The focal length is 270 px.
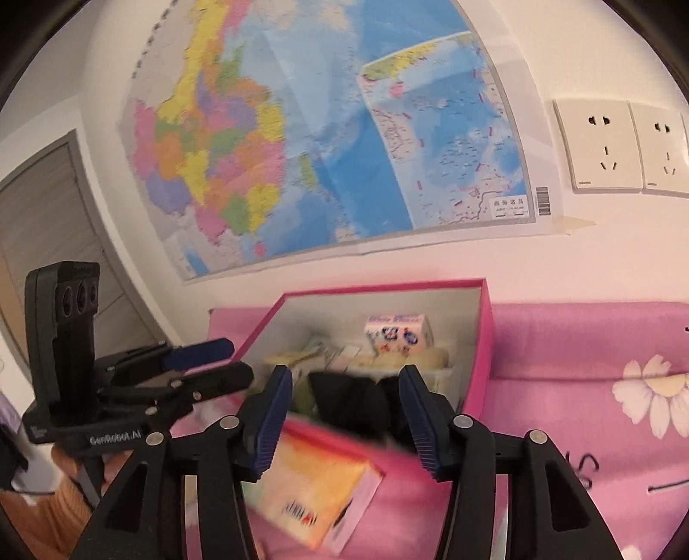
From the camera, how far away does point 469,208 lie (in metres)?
0.231

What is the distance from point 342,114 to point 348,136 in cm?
2.6

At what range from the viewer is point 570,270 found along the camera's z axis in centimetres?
20.1

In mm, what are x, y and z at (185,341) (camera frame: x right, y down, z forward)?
(-901, 228, 1286)

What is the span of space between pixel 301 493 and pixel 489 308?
0.237m

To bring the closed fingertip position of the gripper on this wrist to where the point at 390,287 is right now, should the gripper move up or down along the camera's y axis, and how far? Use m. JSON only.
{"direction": "up", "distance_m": 0.051}

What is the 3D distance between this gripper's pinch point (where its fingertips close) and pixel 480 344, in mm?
113

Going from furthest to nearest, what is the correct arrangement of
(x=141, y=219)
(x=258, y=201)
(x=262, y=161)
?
(x=141, y=219) > (x=258, y=201) > (x=262, y=161)

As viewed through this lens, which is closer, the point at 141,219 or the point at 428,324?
the point at 428,324

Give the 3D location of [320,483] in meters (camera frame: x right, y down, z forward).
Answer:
(-0.021, 0.145, 0.176)

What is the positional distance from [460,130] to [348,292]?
22.3cm

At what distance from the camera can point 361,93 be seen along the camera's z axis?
20.6 cm

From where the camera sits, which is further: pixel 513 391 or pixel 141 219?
pixel 141 219

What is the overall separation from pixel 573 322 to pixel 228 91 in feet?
1.711

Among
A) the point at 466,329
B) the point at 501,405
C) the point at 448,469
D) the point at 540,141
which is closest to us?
the point at 448,469

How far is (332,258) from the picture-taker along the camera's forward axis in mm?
367

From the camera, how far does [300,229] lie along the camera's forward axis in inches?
14.24

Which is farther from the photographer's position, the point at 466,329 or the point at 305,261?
the point at 305,261

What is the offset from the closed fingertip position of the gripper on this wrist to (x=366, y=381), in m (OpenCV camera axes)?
(0.013, 0.022, 0.056)

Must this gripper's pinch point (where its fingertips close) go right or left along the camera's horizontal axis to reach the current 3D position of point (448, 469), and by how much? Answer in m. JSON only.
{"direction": "right", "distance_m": 0.028}

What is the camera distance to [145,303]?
1.201m

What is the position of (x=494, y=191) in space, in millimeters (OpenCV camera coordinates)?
(139, -103, 207)

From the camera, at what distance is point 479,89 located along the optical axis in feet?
0.504

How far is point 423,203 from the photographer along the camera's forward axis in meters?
0.254

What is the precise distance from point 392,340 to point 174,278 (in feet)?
2.746

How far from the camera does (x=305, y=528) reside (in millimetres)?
143

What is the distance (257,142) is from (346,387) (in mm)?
322
